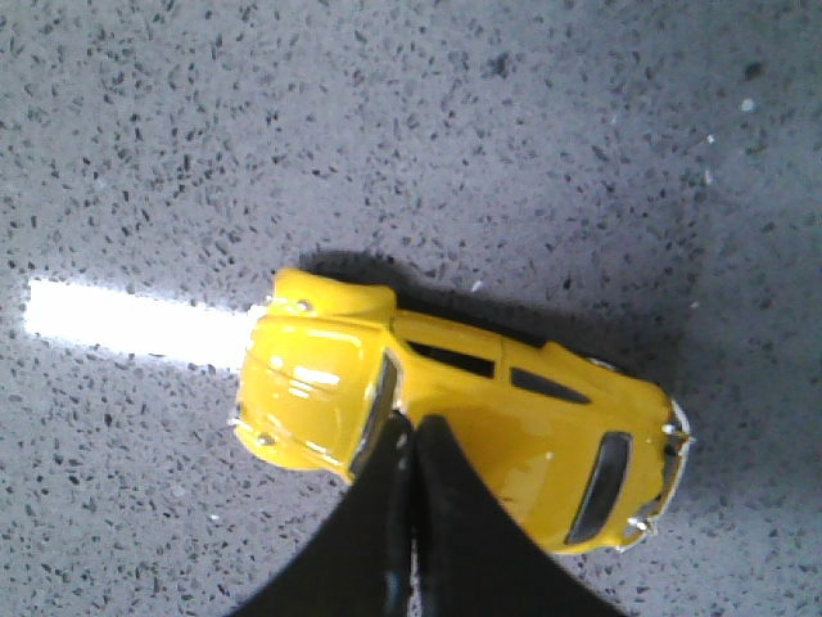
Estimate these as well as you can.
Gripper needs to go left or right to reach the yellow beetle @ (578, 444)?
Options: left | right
right
